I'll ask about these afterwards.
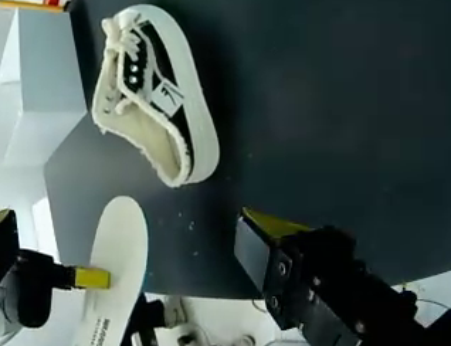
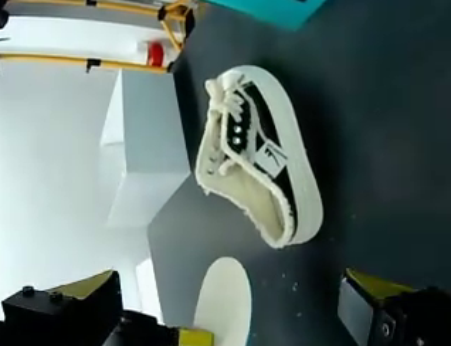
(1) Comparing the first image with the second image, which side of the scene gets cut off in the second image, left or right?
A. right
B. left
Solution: A
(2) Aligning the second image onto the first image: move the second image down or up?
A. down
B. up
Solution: B
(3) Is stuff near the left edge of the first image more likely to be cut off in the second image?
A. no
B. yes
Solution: A
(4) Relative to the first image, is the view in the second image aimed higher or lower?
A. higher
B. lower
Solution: A
